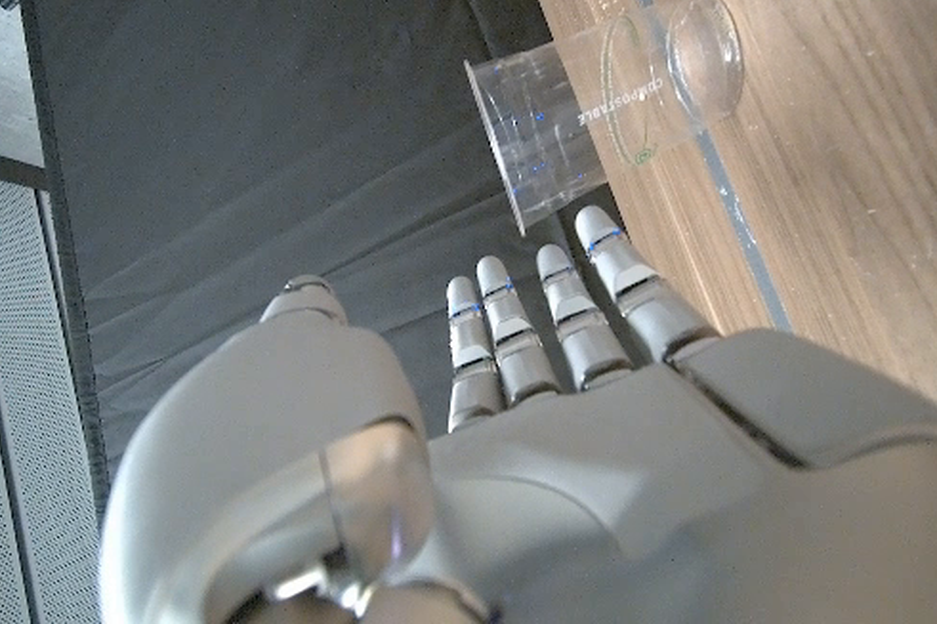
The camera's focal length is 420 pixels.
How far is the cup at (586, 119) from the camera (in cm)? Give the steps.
Real size ≈ 12.6 cm
Edges: (493, 148), (740, 72)
Apparent size = √((740 − 493)² + (148 − 72)²) = 258 px
Depth = focal length × real size ÷ apparent size = 420 × 12.6 ÷ 258 = 20.5 cm
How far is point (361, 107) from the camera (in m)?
0.620
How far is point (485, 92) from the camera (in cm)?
20.5
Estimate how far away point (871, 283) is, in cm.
17.0
